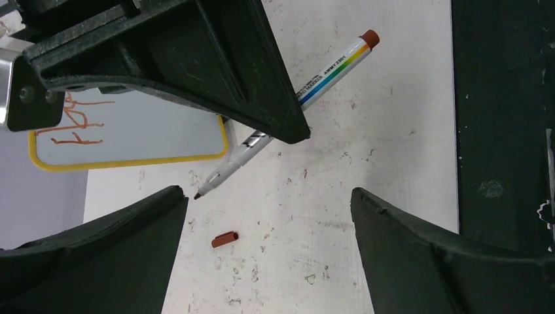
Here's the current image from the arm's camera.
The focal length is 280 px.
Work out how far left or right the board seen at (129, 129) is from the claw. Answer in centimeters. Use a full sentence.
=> The side offset from the fingertips to the board seen at (129, 129) works out to 16.9 cm left.
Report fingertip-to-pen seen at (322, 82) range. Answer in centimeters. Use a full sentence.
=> The distance from the fingertips to the pen seen at (322, 82) is 6.5 cm.
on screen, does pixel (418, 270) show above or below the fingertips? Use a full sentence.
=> In the shot, pixel (418, 270) is below the fingertips.
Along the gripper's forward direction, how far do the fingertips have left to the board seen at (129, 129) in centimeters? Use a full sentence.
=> Counting only the direction the gripper points, the board seen at (129, 129) is ahead of the jaw tips by 15.5 cm.
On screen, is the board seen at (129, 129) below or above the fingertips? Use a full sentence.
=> In the image, the board seen at (129, 129) is above the fingertips.
